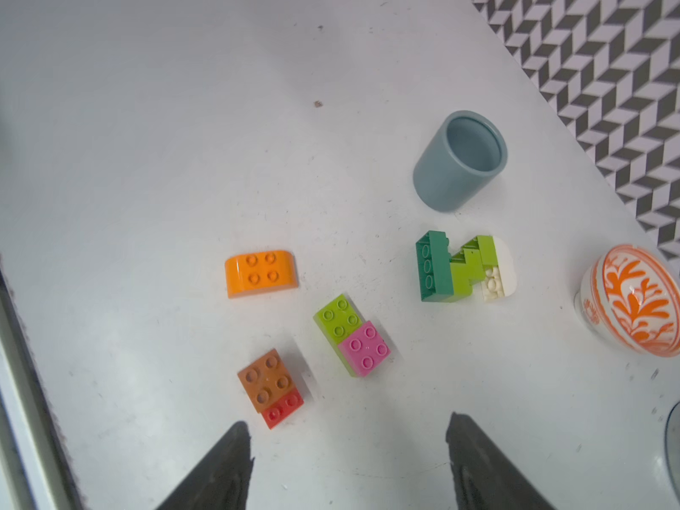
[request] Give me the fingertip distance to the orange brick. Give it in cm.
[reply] Around 17.8 cm.
